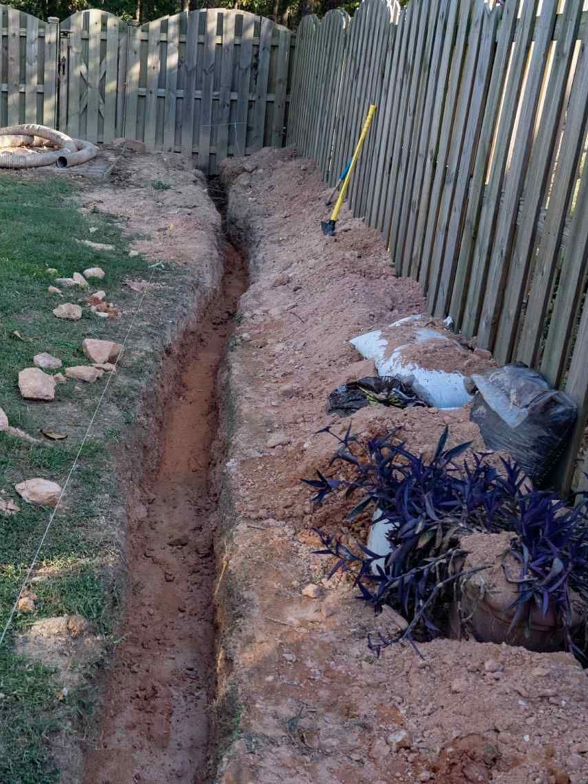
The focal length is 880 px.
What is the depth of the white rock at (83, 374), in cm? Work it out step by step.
Opposite edges: (64, 370), (101, 376)
Actual size ≈ 23.1 cm
Size in pixels = √((101 − 64)² + (376 − 370)²) = 37 px
Distance from the camera = focal length × actual size / size in pixels = 880 × 23.1 / 37 = 549.4 cm
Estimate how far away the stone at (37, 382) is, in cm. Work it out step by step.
Opposite edges: (17, 384), (56, 384)
Actual size ≈ 22.2 cm
Size in pixels = 56 − 17 = 39 px
Distance from the camera = focal length × actual size / size in pixels = 880 × 22.2 / 39 = 500.9 cm
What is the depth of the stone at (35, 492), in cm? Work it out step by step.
Opposite edges: (15, 486), (61, 494)
Actual size ≈ 22.4 cm
Size in pixels = √((61 − 15)² + (494 − 486)²) = 47 px
Distance from the camera = focal length × actual size / size in pixels = 880 × 22.4 / 47 = 419.4 cm
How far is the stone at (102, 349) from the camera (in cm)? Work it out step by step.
Opposite edges: (81, 345), (122, 350)
Actual size ≈ 26.5 cm
Size in pixels = √((122 − 81)² + (350 − 345)²) = 41 px
Distance from the camera = focal length × actual size / size in pixels = 880 × 26.5 / 41 = 568.8 cm
